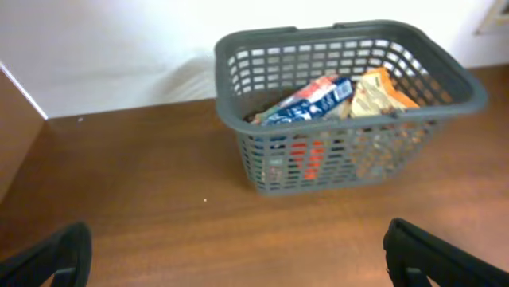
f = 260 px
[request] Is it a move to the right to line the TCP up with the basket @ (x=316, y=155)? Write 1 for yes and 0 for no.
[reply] 1
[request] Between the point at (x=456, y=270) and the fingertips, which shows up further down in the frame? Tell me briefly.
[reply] The point at (x=456, y=270) is further down in the frame.
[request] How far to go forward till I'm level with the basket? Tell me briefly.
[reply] Around 33.1 cm to go.
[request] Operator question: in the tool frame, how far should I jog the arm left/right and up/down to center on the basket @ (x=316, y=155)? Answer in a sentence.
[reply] Shift 10.9 cm right and 14.6 cm down.
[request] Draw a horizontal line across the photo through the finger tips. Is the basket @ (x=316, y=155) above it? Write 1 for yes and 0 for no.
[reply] 1.
